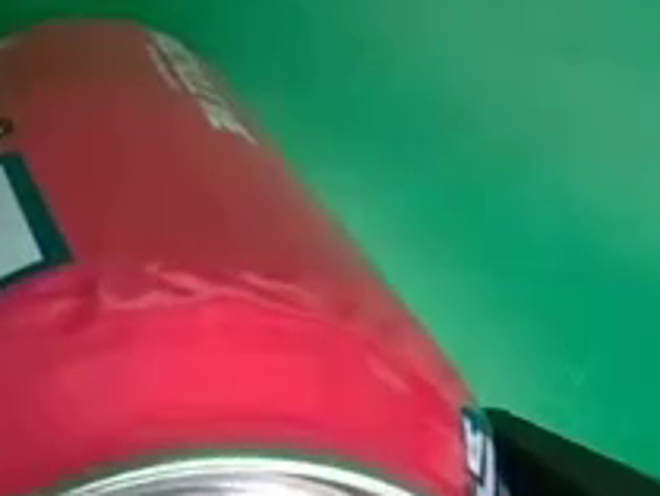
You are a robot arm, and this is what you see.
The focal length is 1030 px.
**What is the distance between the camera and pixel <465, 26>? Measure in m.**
Along the camera's viewing axis, pixel <465, 26> is 0.197 m out.

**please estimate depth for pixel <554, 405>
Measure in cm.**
Pixel <554, 405> sits 23.8 cm from the camera.

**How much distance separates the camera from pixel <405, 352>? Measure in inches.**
The camera is separated from pixel <405, 352> by 3.4 in.

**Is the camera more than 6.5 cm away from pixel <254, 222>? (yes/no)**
Yes

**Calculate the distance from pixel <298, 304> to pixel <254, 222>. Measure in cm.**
A straight line from pixel <298, 304> to pixel <254, 222> would be 1.5 cm long.

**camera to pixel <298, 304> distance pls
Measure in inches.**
The camera sees pixel <298, 304> at a depth of 3.2 in.

